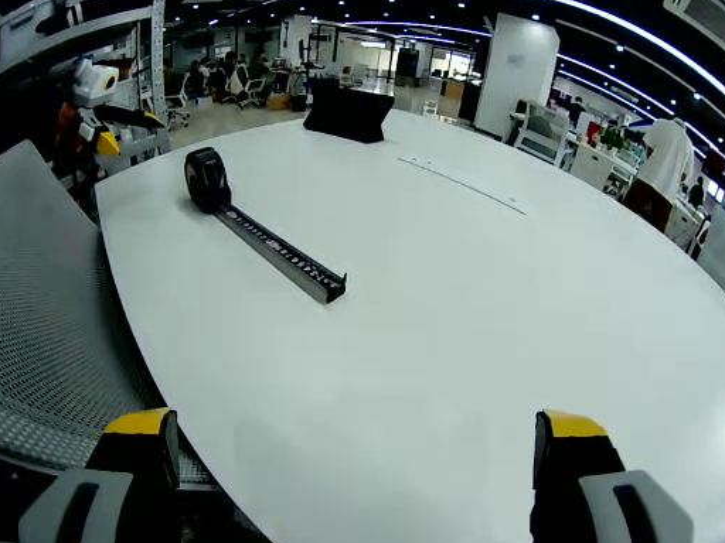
**Please determine whether the case seen at (x=206, y=178) is closer to the camera than pixel (x=486, y=352).**
No

**Is pixel (x=341, y=33) more in the foreground than the blade seen at (x=281, y=253)?**
No

**How much distance separates the camera from pixel (x=113, y=402)? In centimetres, please.**
~16.0 cm

**Now find how far the case seen at (x=206, y=178) is from the blade seen at (x=281, y=253). In centimetres, please.**
~17.3 cm

**At what distance from the camera does pixel (x=561, y=325) appear? In centimetres, please.**
~29.4 cm

**Which is closest to the camera between pixel (x=266, y=433) and pixel (x=521, y=54)?**
Pixel (x=266, y=433)

**From where this photo was taken, how far away is pixel (x=152, y=166)? In centimetres, please.**
~52.9 cm

